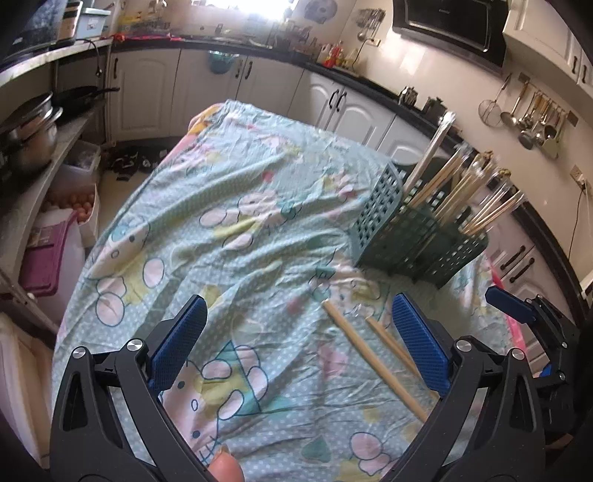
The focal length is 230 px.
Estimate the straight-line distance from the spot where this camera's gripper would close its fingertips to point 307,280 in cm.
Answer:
11.2

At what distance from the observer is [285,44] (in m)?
1.373

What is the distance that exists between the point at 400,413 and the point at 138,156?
60.92 inches

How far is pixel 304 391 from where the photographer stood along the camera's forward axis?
0.519 feet

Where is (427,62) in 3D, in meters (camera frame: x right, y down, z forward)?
(0.894, -1.180, 1.015)

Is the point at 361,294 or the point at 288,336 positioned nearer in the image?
the point at 288,336

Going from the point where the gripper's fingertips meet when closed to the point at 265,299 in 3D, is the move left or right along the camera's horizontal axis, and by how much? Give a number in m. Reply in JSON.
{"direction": "left", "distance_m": 0.029}

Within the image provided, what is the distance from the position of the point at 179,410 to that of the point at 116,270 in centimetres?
13.9

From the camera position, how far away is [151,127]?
108.8 centimetres

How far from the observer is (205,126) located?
1.369ft

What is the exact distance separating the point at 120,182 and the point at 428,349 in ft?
4.484

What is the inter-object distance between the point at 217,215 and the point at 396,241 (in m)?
0.216

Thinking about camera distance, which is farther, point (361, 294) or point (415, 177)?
point (361, 294)

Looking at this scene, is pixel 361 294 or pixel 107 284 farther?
pixel 361 294

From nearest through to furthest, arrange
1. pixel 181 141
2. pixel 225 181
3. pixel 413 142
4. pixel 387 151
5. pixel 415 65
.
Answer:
pixel 225 181, pixel 181 141, pixel 413 142, pixel 387 151, pixel 415 65

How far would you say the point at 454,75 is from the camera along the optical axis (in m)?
0.900

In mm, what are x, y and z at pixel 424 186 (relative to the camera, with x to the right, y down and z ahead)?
(175, -68, 273)

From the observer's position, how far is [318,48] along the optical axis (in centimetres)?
149.0

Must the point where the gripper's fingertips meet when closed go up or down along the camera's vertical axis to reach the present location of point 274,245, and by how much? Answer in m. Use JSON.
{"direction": "up", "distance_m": 0.025}

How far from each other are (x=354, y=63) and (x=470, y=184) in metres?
1.911

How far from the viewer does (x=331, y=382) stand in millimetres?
171

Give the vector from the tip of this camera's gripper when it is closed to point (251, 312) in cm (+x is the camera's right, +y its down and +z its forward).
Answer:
(-4.0, 3.4, 6.6)

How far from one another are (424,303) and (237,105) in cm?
61.8

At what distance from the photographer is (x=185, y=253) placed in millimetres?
214

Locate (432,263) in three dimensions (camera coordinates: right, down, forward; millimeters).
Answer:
(191, 38, 278)

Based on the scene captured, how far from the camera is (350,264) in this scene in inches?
11.07

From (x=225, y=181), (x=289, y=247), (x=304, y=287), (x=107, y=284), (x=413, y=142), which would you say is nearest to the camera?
(x=107, y=284)
